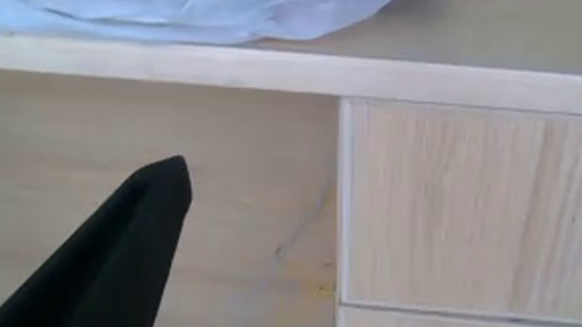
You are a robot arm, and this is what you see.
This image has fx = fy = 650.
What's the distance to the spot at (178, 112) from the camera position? I'd estimate 33.0 in.
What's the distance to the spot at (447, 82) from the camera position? I'd estimate 10.1 in.
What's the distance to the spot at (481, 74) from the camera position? I'd estimate 10.0 in.
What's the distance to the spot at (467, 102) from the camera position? I'd estimate 10.2 in.
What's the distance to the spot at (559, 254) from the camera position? I'd estimate 11.6 in.
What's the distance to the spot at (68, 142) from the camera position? I'd estimate 35.3 in.
